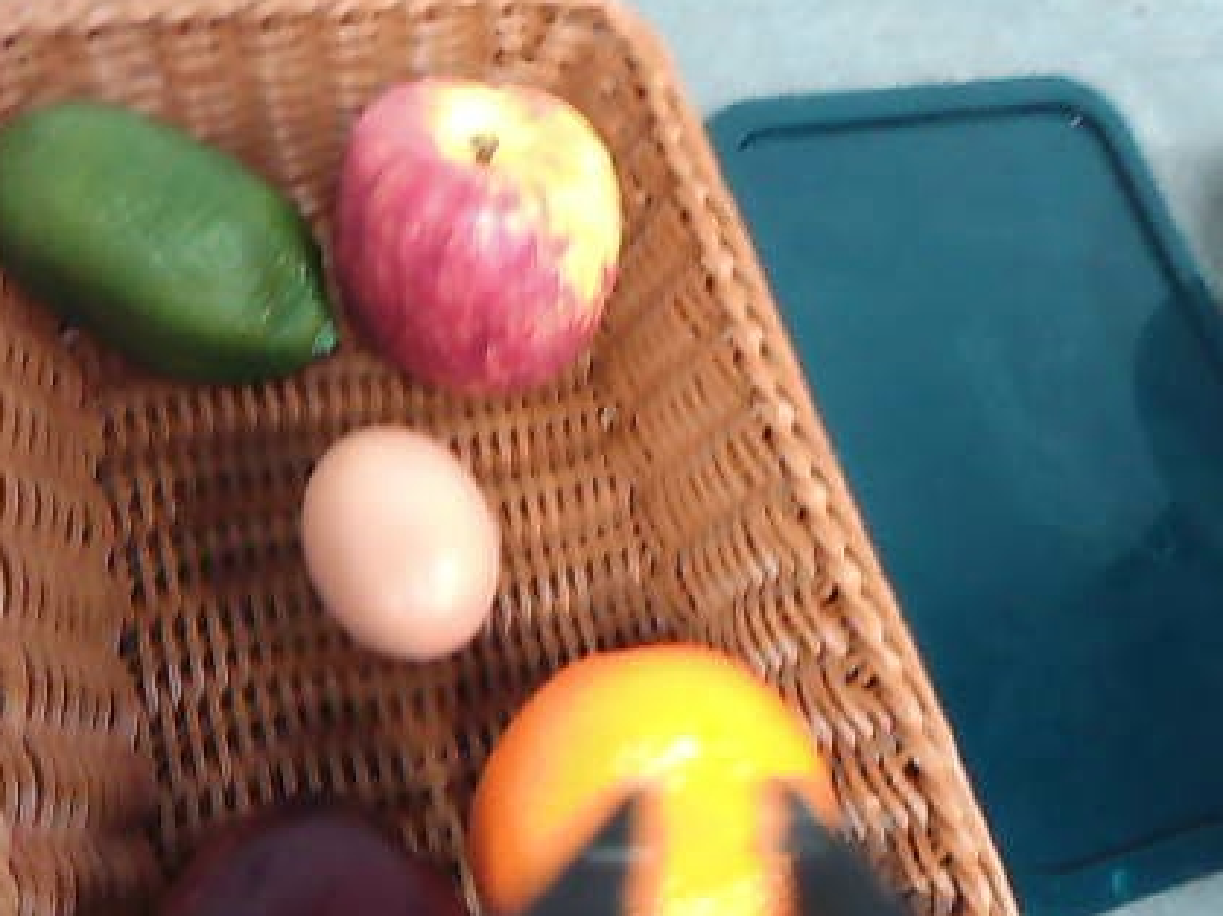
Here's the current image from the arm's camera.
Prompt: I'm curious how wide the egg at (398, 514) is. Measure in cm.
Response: I'd estimate 4.2 cm.

